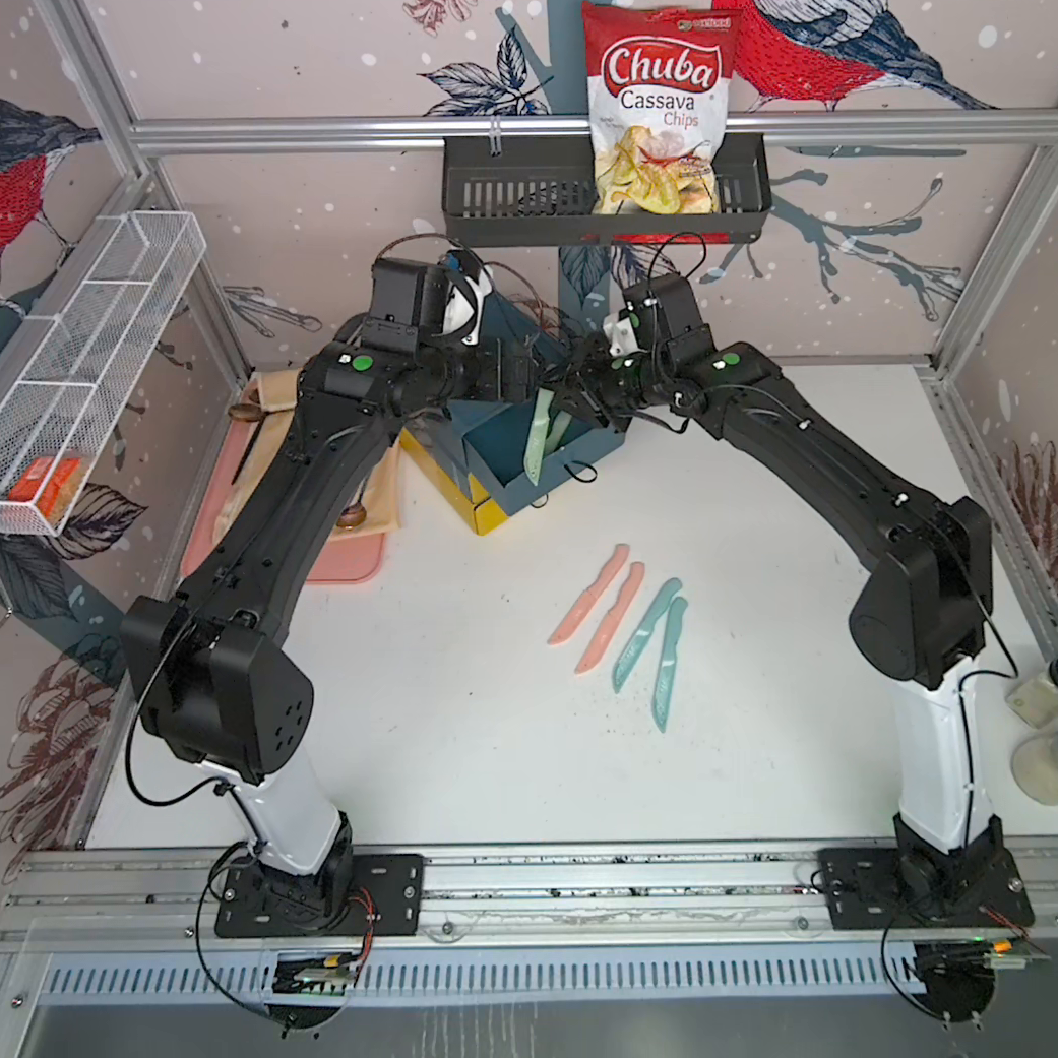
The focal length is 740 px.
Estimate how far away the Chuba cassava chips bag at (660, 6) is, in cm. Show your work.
True size: about 18.0 cm
Endpoints: (581, 2), (739, 11)
Size in the image = sqrt((739 - 581)^2 + (11 - 2)^2) = 158 px
Depth = focal length * true size / size in the image = 740 * 18.0 / 158 = 84.3 cm
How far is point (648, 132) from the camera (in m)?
0.844
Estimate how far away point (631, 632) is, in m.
0.929
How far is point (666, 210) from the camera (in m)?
0.878
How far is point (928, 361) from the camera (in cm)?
126.6
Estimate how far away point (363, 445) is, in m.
0.546
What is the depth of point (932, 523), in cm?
55.1
